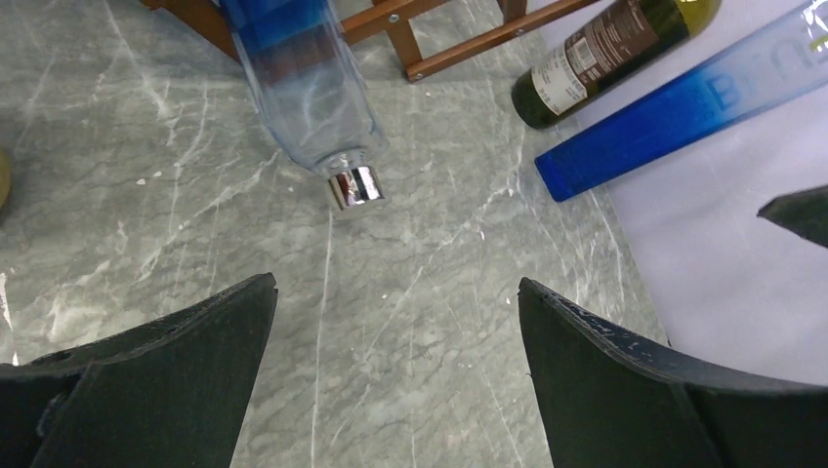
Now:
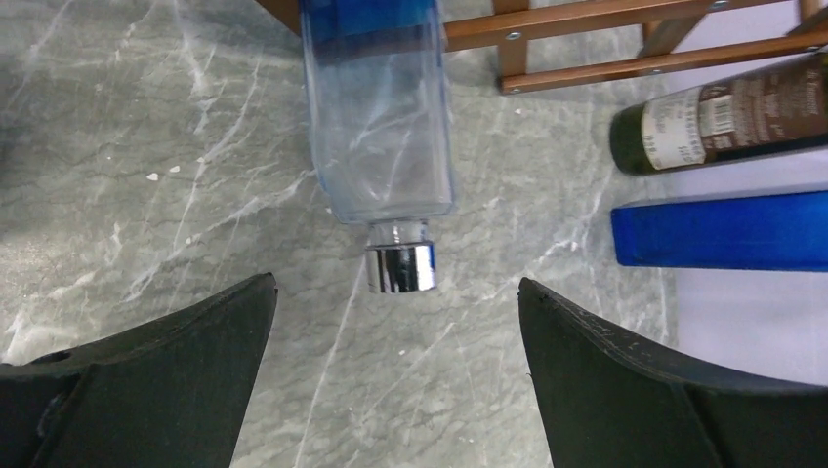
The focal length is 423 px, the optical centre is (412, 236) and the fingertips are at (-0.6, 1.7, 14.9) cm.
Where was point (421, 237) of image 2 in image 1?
[361, 160]
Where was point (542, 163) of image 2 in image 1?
[461, 130]
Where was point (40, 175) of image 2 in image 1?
[52, 192]
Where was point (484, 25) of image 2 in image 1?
[369, 15]
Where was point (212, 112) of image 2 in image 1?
[177, 128]
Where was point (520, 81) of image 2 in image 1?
[420, 66]
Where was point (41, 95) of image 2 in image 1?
[42, 133]
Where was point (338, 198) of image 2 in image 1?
[289, 144]
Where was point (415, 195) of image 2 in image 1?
[344, 125]
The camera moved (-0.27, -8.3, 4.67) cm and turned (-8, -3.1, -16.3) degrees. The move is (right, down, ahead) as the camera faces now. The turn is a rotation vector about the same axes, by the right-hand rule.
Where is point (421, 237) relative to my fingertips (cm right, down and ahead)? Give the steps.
In image 1: (361, 160)
Lens distortion: small
Corrected for the turn = (361, 160) rotated by (8, 3.1, 16.3) degrees = (415, 90)
Shift in y = 90 - 237 = -147 px
Pixels from centre = 90 - 236 = -146 px
Depth = (focal length * move down - pixels from centre * move ahead) / shift = (423 * (-8.3) - (-146) * 4.67) / (-147) = (-3510.9 - (-681.82)) / (-147) = -2829.08 / (-147) = 19.2 cm
Right of the camera = (x - centre x) * depth / focal length = (421 - 412) * 19.2 / 423 = 0.4 cm
Down from the camera = (y - centre y) * depth / focal length = (237 - 236) * 19.2 / 423 = 0.0 cm
From the fingertips = (right, down, depth) - fingertips = (0.4, 0.0, 19.2) - (-0.6, 1.7, 14.9) = (1.0, -1.7, 4.3) cm
Would closing now pinch that exact spot? no
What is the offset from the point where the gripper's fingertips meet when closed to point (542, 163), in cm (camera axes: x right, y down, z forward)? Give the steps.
In image 1: (461, 130)
Lens distortion: small
Corrected for the turn = (461, 130) rotated by (8, 3.1, 16.3) degrees = (525, 87)
Shift in y = 87 - 163 = -76 px
Pixels from centre = 87 - 236 = -149 px
Depth = (focal length * move down - pixels from centre * move ahead) / shift = (423 * (-8.3) - (-149) * 4.67) / (-76) = (-3510.9 - (-695.83)) / (-76) = -2815.07 / (-76) = 37.0 cm
Right of the camera = (x - centre x) * depth / focal length = (542 - 412) * 37.0 / 423 = 11.4 cm
Down from the camera = (y - centre y) * depth / focal length = (163 - 236) * 37.0 / 423 = -6.4 cm
From the fingertips = (right, down, depth) - fingertips = (11.4, -6.4, 37.0) - (-0.6, 1.7, 14.9) = (12.0, -8.1, 22.1) cm
Would closing now pinch that exact spot? no
